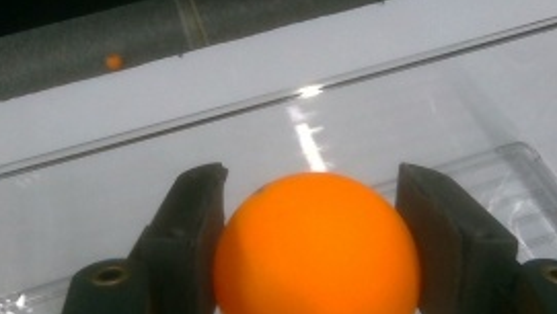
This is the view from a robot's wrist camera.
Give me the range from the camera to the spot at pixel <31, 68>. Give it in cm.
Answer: 118.0 cm
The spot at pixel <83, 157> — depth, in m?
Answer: 0.132 m
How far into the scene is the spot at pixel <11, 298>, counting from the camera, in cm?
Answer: 17.7 cm
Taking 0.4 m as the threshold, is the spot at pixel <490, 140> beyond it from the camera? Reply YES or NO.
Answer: NO
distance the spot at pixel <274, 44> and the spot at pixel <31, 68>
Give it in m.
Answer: 1.142 m
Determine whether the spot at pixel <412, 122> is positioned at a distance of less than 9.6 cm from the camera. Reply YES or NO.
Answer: NO
